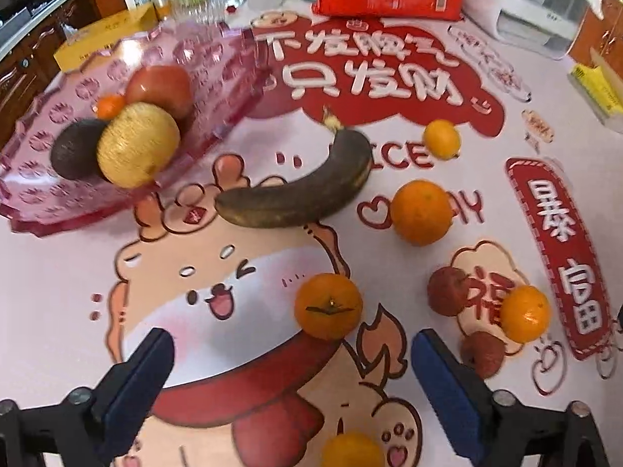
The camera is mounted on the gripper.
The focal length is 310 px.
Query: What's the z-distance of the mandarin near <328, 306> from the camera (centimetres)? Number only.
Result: 16.4
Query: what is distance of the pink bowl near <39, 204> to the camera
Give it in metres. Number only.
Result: 0.194
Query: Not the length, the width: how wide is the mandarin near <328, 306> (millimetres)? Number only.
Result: 39
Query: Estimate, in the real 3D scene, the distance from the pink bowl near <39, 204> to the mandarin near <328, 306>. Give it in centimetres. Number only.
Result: 24.1
